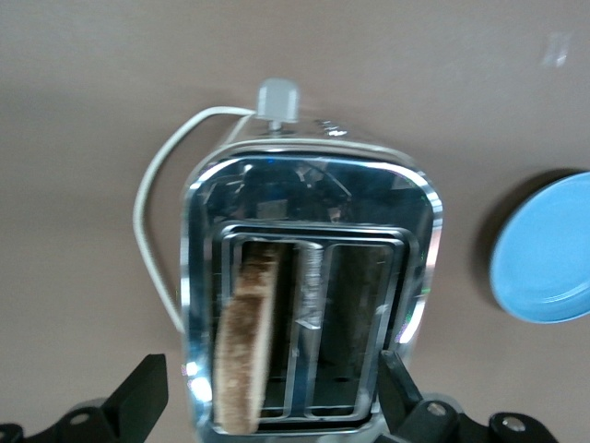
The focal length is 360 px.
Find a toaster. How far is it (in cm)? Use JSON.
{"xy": [308, 188], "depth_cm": 19.1}
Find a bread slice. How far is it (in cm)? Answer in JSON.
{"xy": [244, 332], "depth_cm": 18.1}
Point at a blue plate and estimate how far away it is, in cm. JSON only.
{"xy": [539, 267], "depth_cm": 43.9}
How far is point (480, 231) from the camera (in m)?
0.421
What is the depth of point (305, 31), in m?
0.325
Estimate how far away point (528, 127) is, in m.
0.378
